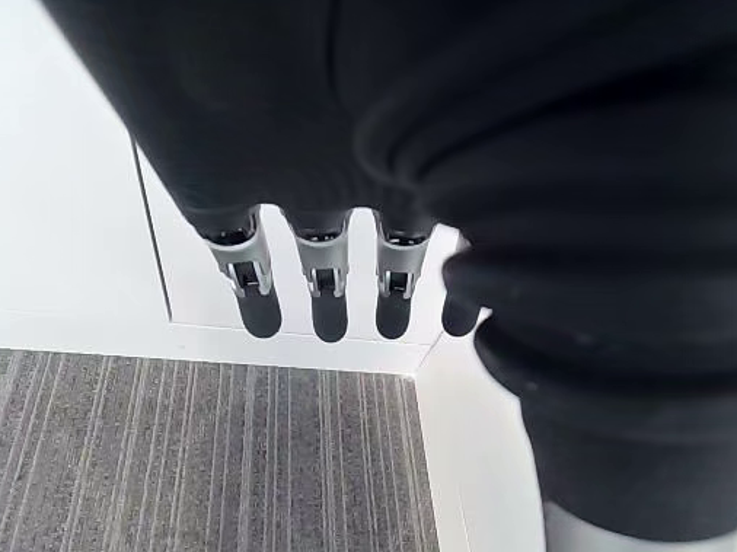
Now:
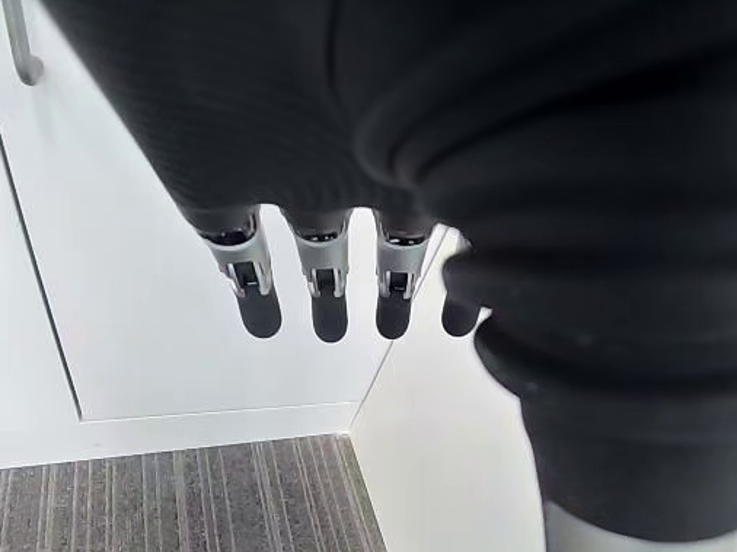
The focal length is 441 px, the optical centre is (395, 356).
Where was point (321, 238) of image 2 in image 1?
on the gripper
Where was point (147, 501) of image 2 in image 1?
[220, 405]
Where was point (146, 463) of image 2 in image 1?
[223, 372]
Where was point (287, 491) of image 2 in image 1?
[345, 421]
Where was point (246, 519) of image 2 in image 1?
[304, 439]
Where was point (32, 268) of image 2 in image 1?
[138, 171]
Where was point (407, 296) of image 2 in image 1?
on the gripper
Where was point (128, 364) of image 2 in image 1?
[215, 276]
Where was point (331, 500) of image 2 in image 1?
[384, 437]
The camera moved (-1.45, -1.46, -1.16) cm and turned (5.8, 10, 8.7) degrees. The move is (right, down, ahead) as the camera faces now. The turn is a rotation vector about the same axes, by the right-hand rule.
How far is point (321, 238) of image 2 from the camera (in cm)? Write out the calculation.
Match in image 1: it moves with the camera, so can't triangulate
Depth by eye ≈ 13.8 cm
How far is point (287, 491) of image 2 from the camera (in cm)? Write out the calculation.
Match in image 1: (345, 421)
Lens distortion: small
Without the rotation = (345, 421) rotated by (-5.8, -10, -8.7) degrees = (278, 484)
Shift in x = 278 − 287 = -9 px, too small to triangulate
Depth by eye ≈ 69.7 cm
